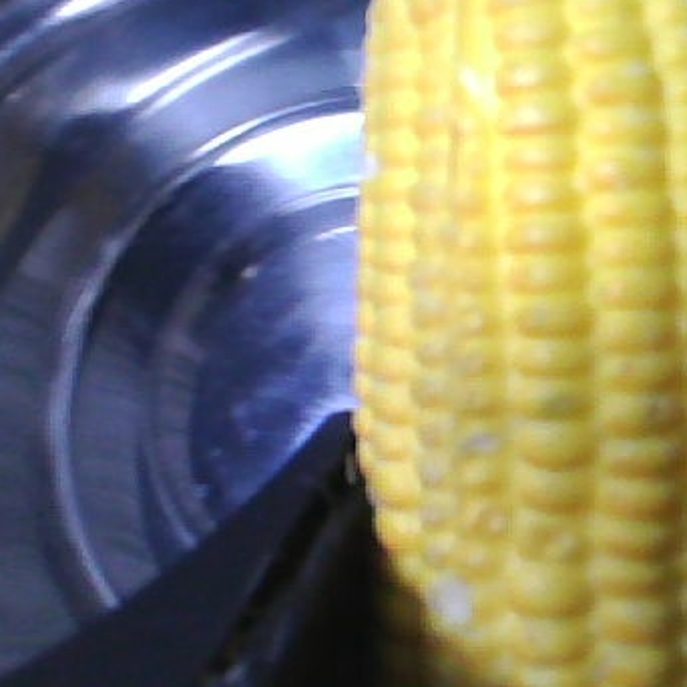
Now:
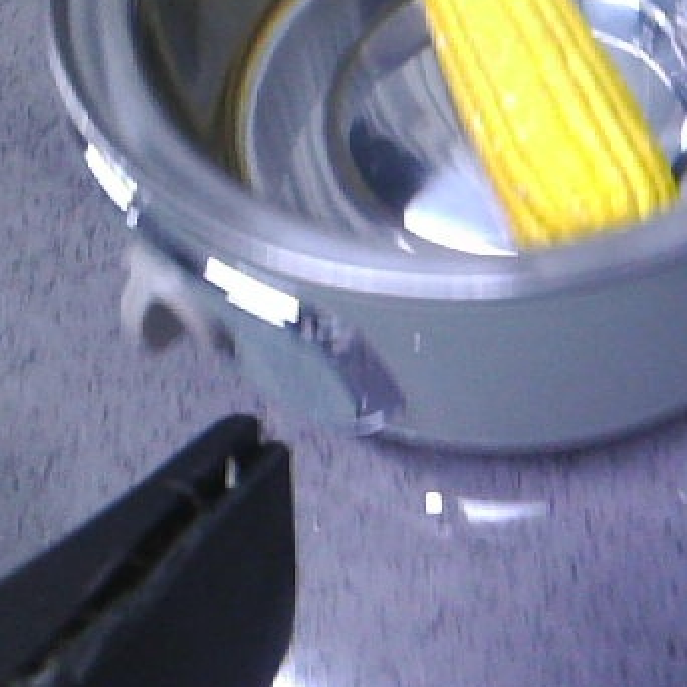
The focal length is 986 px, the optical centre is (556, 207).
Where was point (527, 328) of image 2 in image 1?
out of view
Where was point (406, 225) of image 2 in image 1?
hidden
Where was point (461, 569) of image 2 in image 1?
out of view
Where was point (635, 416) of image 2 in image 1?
out of view
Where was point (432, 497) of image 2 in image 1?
out of view
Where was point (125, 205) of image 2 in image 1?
out of view
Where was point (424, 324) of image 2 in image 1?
out of view
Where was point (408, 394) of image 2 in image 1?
out of view
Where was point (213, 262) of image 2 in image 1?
out of view
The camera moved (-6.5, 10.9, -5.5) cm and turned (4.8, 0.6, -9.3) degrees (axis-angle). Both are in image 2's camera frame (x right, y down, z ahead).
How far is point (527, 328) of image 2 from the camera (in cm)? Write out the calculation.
Match in image 1: out of view, so can't triangulate
Depth: about 22.5 cm
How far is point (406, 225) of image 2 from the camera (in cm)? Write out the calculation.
Match in image 1: hidden, so can't triangulate
Depth: about 35.0 cm
